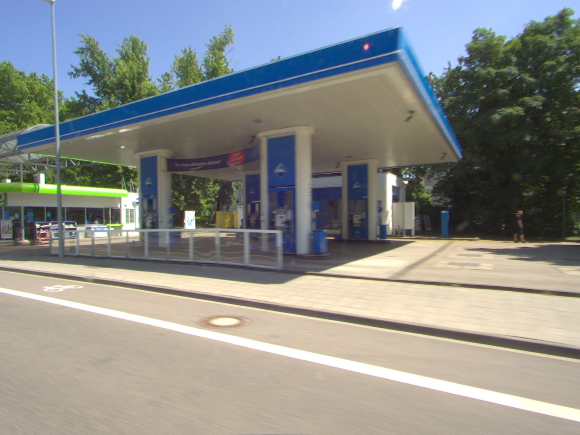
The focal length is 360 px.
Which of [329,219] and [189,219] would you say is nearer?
[329,219]

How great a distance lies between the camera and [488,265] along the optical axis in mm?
11494

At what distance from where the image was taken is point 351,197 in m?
22.2

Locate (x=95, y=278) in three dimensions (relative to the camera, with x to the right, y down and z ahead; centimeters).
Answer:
(-523, 158, 926)

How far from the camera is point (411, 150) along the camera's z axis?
18.5 metres

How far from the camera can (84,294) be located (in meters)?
7.62

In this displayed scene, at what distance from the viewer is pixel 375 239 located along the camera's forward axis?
69.5 feet

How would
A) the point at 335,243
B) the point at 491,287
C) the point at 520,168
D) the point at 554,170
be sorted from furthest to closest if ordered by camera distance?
1. the point at 520,168
2. the point at 554,170
3. the point at 335,243
4. the point at 491,287

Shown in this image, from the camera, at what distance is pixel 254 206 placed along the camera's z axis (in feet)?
84.3

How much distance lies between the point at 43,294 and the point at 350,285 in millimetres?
6801

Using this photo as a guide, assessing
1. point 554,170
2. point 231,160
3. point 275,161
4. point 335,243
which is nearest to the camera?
point 275,161

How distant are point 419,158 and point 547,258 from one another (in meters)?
8.87

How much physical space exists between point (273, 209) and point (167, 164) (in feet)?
21.3

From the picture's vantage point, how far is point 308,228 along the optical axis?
13.4 meters

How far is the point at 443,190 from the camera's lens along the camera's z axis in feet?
90.6

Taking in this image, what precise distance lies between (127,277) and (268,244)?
601 centimetres

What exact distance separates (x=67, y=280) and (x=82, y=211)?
69.5ft

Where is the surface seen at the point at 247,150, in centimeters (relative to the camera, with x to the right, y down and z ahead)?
(-178, -267, 1467)

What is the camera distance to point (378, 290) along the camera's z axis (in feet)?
24.3

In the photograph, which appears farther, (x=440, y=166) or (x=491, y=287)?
(x=440, y=166)

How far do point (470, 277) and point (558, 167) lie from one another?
65.1ft

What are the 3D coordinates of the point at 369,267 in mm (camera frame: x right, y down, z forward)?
(2467, 1488, 11206)

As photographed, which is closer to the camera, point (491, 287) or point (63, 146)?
point (491, 287)
